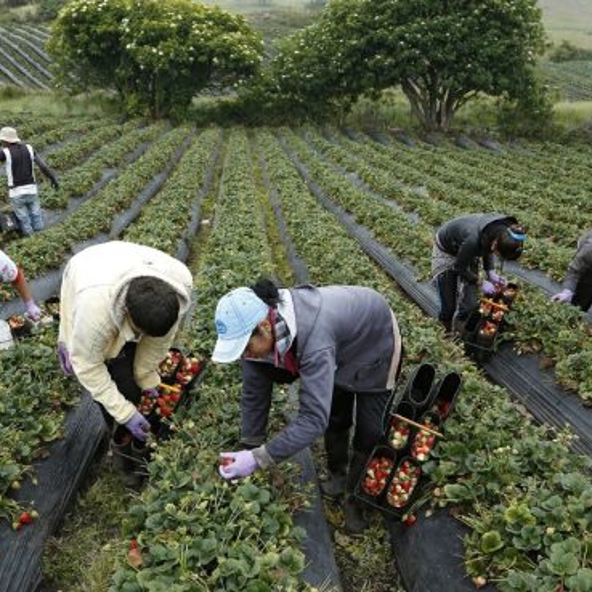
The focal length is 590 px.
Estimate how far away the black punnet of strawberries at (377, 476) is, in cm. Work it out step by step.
Opposite edges: (382, 455), (370, 496)
Physical span ≈ 29.9 cm
Span in pixels = √((382 - 370)² + (496 - 455)²) = 43 px
Depth = focal length × physical span / span in pixels = 590 × 29.9 / 43 = 410.3 cm
